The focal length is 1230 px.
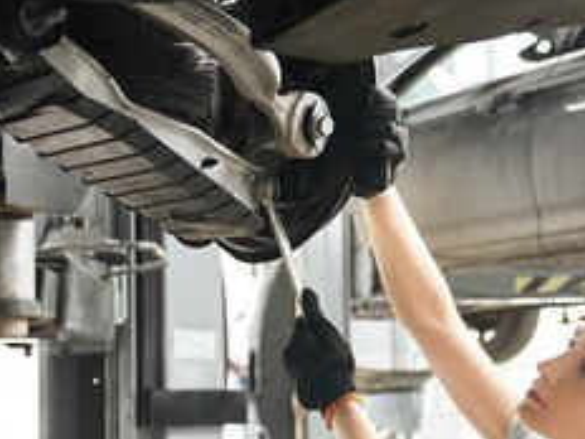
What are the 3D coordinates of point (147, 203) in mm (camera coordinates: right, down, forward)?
(-180, -21, 1520)

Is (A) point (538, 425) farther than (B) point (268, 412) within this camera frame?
No

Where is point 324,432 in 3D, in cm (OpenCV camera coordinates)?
(9, 62, 356)

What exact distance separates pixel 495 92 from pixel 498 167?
0.25 meters

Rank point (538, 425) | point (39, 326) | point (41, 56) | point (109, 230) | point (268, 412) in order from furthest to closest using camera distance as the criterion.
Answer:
point (268, 412) → point (109, 230) → point (39, 326) → point (538, 425) → point (41, 56)

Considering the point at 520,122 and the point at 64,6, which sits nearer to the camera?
the point at 64,6

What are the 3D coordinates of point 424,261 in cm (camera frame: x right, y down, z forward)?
(19, 6, 178)

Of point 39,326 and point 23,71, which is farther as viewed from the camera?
point 39,326

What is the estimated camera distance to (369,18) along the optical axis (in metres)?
1.27

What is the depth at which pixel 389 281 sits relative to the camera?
1.80 m

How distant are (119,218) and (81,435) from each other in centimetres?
53

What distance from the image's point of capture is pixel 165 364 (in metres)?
2.85

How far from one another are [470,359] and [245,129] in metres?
0.51

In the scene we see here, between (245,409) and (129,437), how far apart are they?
39 cm

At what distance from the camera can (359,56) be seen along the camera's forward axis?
4.55ft

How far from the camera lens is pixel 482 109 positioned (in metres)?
4.13

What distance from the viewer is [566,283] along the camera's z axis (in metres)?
4.06

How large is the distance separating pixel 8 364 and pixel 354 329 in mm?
3387

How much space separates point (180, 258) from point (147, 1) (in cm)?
187

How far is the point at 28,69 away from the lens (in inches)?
48.5

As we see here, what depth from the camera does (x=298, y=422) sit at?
12.0ft

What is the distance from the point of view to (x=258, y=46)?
4.35ft

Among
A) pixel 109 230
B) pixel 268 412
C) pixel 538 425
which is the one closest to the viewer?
pixel 538 425
